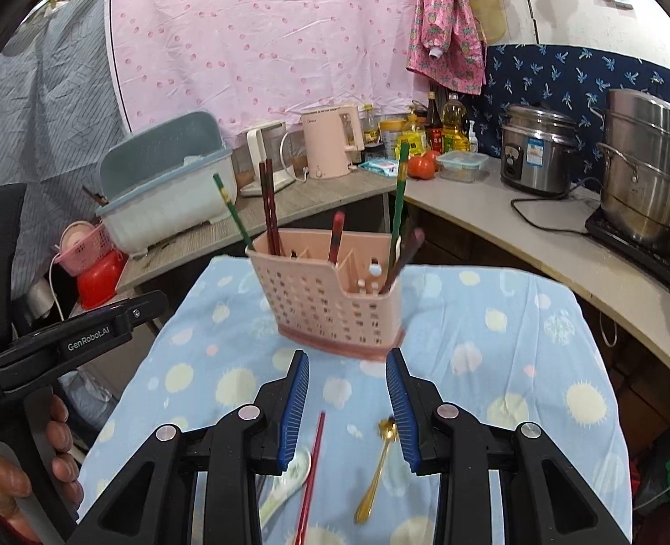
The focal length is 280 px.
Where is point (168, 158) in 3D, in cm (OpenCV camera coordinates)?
(-53.1, -36.8, 73.6)

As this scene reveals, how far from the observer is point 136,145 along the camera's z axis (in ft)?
2.000

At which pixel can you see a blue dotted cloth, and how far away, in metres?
(505, 347), 0.306 metres

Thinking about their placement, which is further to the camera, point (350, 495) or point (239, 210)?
point (239, 210)

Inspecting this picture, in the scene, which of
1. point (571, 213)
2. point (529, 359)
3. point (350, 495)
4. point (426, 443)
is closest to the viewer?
point (426, 443)

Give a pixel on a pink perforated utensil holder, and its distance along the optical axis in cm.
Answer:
(332, 297), 31.0 cm

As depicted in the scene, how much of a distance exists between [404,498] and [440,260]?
2.577 feet

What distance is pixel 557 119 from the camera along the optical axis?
0.494 metres

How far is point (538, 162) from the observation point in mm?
586

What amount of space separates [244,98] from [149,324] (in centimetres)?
75.6

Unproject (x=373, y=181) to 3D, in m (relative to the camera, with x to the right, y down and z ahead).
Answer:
(0.110, -0.268, 0.794)

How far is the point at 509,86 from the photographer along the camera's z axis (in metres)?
0.758

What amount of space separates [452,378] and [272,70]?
100.4 cm

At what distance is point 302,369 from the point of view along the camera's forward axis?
107mm

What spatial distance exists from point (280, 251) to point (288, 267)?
9.2cm

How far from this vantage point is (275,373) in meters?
0.351

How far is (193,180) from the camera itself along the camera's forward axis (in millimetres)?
610

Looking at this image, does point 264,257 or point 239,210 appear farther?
point 239,210

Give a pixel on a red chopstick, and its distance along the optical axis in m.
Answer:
(309, 489), 0.218 m

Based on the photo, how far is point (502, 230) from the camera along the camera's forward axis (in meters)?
0.517

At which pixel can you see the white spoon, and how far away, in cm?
(286, 487), 21.9 cm

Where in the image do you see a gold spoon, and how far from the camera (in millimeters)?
(377,471), 226 millimeters
